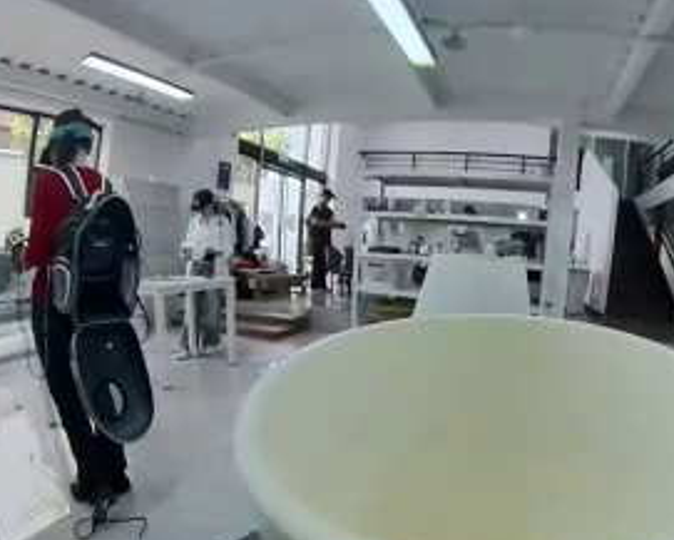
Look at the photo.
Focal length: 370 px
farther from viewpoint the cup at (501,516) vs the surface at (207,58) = The surface at (207,58).
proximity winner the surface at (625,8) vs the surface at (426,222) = The surface at (625,8).
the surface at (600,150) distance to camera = 4.2 metres.
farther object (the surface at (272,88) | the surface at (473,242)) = The surface at (272,88).
